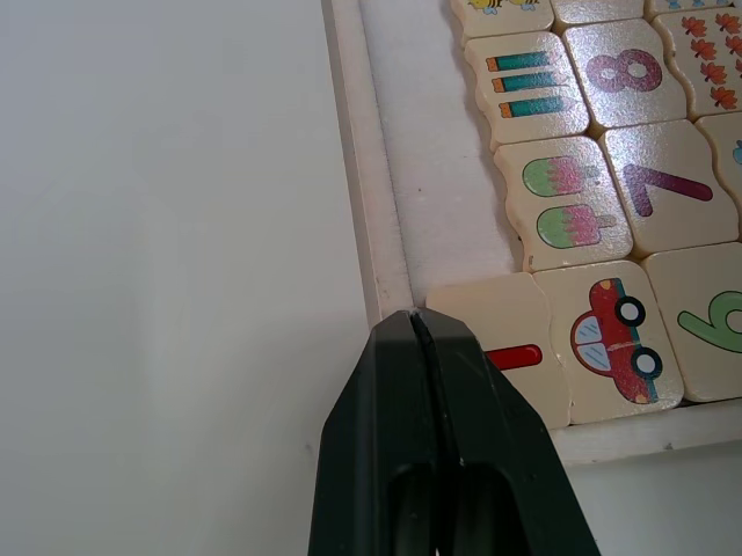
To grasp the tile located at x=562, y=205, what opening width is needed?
Approximately 29 millimetres

